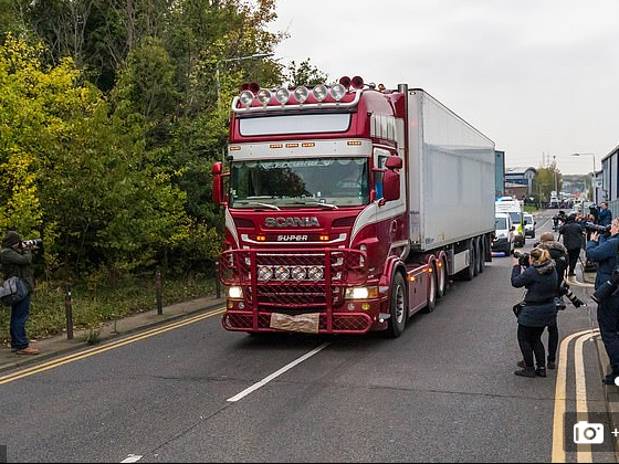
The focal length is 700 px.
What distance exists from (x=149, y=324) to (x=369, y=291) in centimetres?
520

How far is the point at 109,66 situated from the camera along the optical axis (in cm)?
2471

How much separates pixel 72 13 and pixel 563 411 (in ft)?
71.8

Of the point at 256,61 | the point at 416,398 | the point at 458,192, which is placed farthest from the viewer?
the point at 256,61

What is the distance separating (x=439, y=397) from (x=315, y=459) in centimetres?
242

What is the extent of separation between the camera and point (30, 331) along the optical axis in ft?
41.0

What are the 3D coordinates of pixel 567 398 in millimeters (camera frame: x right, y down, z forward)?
(2845, 1834, 7792)

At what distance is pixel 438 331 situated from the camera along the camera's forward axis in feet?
39.7

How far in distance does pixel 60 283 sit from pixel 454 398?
12.9 meters

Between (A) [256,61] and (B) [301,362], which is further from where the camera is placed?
(A) [256,61]

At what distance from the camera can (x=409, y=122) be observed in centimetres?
1288

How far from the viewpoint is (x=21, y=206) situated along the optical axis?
14275 mm

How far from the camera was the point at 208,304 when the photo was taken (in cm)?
1653

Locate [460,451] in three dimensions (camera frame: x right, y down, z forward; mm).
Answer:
(1298, 1887, 6073)

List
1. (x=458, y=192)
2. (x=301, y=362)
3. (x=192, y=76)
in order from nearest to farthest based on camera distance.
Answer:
(x=301, y=362) < (x=458, y=192) < (x=192, y=76)

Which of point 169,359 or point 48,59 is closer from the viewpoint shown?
point 169,359

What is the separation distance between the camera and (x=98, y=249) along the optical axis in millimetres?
18348

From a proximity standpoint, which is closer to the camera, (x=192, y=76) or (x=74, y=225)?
(x=74, y=225)

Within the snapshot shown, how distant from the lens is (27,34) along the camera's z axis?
73.4 feet

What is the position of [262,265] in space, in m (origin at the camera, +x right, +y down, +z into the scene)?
(-0.71, 0.51, 10.65)

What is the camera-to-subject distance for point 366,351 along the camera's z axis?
34.5 ft

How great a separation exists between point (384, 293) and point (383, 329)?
0.68 meters

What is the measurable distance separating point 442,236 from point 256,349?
5.80 meters
